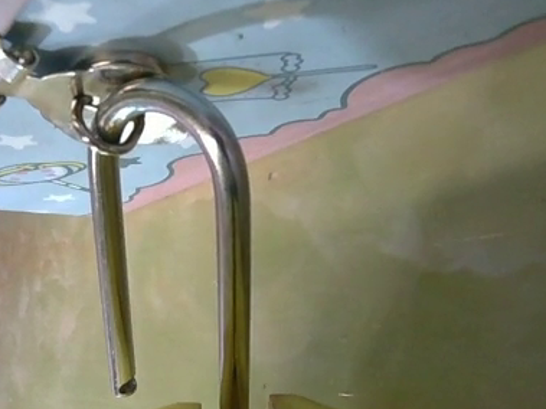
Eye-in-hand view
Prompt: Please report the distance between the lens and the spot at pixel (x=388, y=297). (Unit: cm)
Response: The spot at pixel (x=388, y=297) sits about 9.1 centimeters away.

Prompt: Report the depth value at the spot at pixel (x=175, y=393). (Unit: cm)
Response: It's roughly 13.1 centimeters from the lens.

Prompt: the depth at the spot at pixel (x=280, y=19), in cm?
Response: I'd estimate 7.1 centimeters.

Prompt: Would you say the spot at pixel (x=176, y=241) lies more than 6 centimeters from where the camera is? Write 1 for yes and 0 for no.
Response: 1

